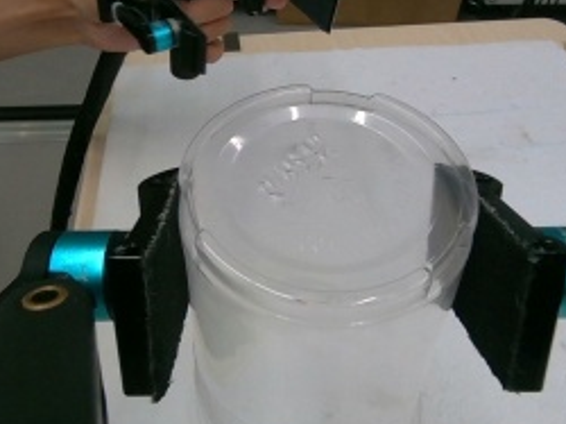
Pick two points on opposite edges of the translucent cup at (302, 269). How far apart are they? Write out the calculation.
Real size ≈ 4.5 cm
Edge pixels: (189, 269), (460, 269)
Size in pixels = 460 - 189 = 271 px
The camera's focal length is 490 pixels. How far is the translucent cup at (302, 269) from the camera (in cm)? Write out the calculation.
Distance from the camera = focal length · real size / size in pixels = 490 · 4.5 / 271 = 8.1 cm
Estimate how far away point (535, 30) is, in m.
0.634
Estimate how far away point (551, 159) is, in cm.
42.1
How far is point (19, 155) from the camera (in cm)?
138.5
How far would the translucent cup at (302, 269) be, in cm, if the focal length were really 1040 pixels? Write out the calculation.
Distance from the camera = focal length · real size / size in pixels = 1040 · 4.5 / 271 = 17.3 cm
